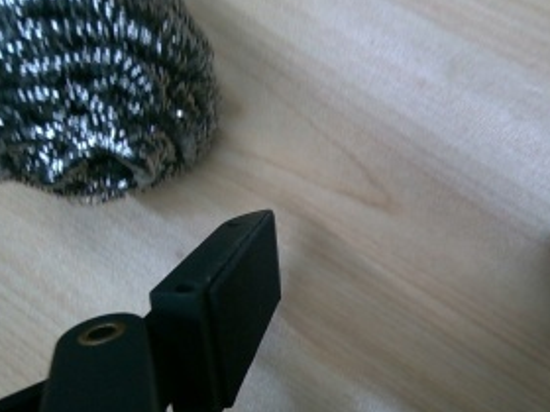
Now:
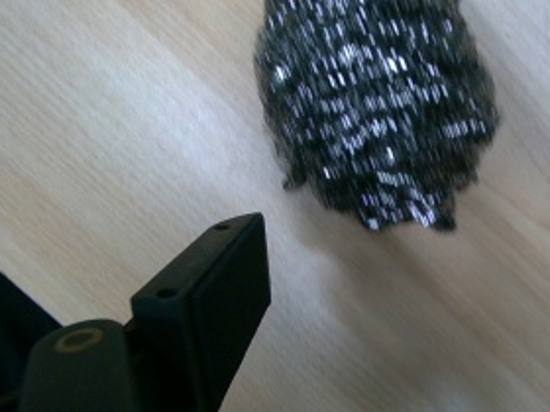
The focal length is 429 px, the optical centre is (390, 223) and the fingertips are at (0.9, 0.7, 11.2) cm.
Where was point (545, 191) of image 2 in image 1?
[335, 156]
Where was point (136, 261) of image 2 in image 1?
out of view
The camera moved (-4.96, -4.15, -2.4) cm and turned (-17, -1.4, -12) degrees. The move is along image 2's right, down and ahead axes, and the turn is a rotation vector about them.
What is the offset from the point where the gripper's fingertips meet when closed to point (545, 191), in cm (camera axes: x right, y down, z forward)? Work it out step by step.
Match in image 1: (335, 156)
Lens distortion: small
Without the rotation = (335, 156) rotated by (17, 1.4, 12) degrees = (371, 6)
Shift in y = 6 − 191 = -185 px
Pixels from centre = 6 − 223 = -217 px
Depth = (focal length × move down − pixels from centre × move ahead) ÷ shift = (429 × (-4.15) − (-217) × (-2.4)) ÷ (-185) = (-1780.35 − 520.8) ÷ (-185) = -2301.15 ÷ (-185) = 12.4 cm
Right of the camera = (x − centre x) × depth ÷ focal length = (545 − 390) × 12.4 ÷ 429 = 4.5 cm
Down from the camera = (y − centre y) × depth ÷ focal length = (191 − 223) × 12.4 ÷ 429 = -0.9 cm
From the fingertips = (right, down, depth) − fingertips = (4.5, -0.9, 12.4) − (0.9, 0.7, 11.2) = (3.6, -1.6, 1.2) cm
Would closing now pinch that exact spot? no
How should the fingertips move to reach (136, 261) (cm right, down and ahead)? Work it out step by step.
Match in image 1: out of view, so can't triangulate
Depth ≈ 13.5 cm
Right of the camera = (x − centre x) × depth ÷ focal length = (136 − 390) × 13.5 ÷ 429 = -8.0 cm
Down from the camera = (y − centre y) × depth ÷ focal length = (261 − 223) × 13.5 ÷ 429 = 1.2 cm
From the fingertips = (right, down, depth) − fingertips = (-8.0, 1.2, 13.5) − (0.9, 0.7, 11.2) = (-8.9, 0.5, 2.3) cm
Would closing now pinch that exact spot? no
